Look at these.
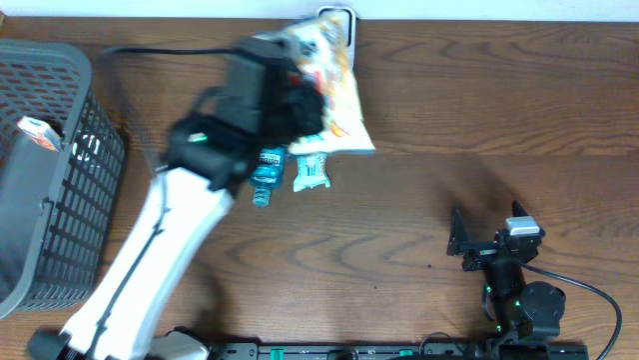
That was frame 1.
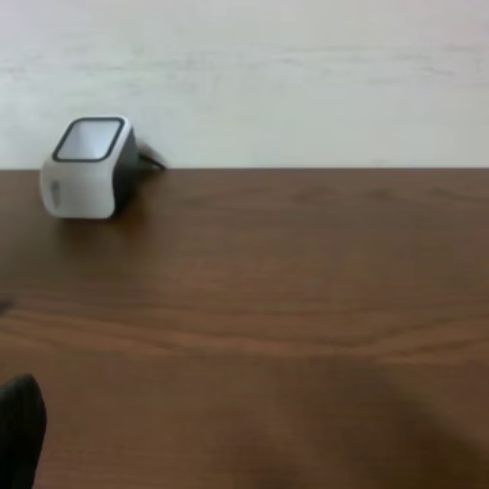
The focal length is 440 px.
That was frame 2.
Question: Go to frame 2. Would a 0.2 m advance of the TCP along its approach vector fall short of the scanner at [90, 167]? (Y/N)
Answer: Y.

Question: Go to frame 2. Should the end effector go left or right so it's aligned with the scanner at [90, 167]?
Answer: Left.

